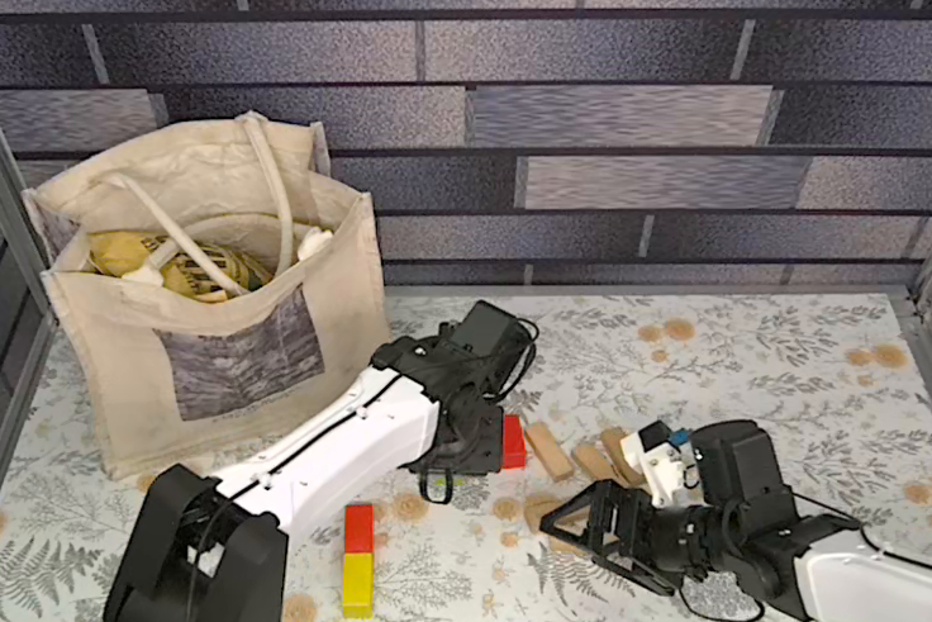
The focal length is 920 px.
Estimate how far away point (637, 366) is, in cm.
116.3
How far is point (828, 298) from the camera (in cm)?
123.5
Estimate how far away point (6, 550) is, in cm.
99.5
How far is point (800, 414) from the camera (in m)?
1.111
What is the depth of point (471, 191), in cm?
116.1
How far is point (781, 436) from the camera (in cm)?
109.2
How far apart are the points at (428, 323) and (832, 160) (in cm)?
54.2
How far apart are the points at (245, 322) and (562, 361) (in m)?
0.456
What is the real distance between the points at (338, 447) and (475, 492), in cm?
45.6
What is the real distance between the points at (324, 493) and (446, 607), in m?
0.414
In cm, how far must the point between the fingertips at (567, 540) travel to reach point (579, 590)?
9.3
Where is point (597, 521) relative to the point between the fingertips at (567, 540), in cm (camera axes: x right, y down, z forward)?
1.3, -3.4, -9.6
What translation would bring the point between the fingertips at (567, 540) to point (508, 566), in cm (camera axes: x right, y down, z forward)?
-5.2, 4.4, 8.8
